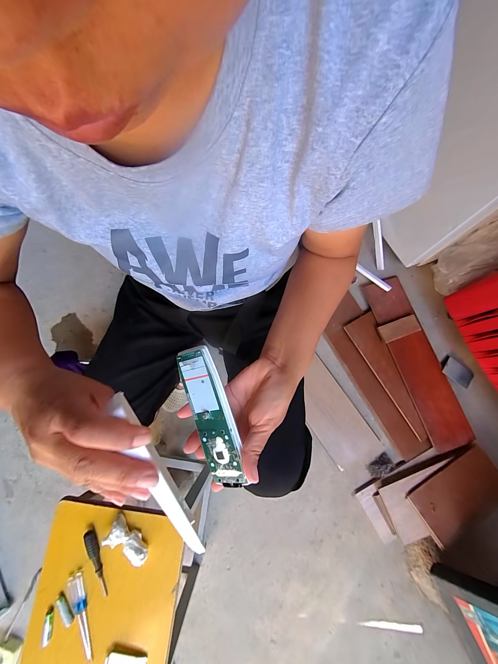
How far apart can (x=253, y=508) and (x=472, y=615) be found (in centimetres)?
61.3

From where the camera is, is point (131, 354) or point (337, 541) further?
point (337, 541)

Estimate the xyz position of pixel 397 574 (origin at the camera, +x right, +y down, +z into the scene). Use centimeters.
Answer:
(46.1, 75.1, 75.3)

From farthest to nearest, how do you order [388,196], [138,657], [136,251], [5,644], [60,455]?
1. [5,644]
2. [138,657]
3. [136,251]
4. [388,196]
5. [60,455]

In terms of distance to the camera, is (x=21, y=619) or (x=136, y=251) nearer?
(x=136, y=251)

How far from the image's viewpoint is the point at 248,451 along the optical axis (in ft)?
0.825

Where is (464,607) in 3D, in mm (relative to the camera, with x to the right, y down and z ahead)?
(571, 731, 645)

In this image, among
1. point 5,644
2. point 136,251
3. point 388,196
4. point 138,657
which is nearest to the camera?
point 388,196

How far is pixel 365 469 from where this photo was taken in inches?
32.25

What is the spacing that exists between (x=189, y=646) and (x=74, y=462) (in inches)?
39.68

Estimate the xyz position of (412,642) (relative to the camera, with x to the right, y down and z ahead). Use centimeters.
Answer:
(48.2, 91.3, 71.7)

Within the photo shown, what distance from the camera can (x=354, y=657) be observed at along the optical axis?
0.720 metres

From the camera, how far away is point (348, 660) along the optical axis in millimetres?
717

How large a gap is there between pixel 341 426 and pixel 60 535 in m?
0.775

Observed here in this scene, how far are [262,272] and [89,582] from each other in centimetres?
56.9

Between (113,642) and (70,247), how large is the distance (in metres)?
1.134

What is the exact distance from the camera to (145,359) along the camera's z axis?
1.591 ft

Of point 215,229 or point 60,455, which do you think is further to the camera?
point 215,229

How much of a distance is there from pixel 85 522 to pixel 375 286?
40.45 inches

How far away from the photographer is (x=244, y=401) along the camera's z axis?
29.9cm

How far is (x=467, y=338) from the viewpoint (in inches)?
30.23

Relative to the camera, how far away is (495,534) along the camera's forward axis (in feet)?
2.456

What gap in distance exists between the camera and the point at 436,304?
918mm
